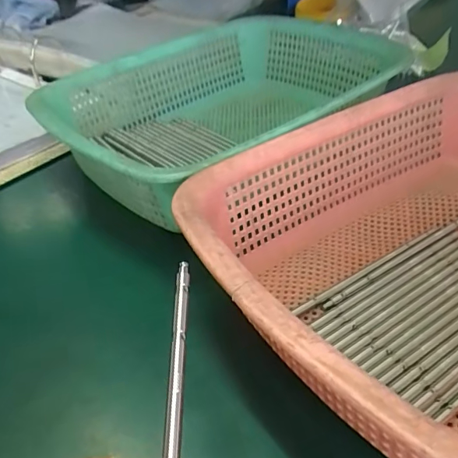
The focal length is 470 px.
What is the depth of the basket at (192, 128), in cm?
42.1
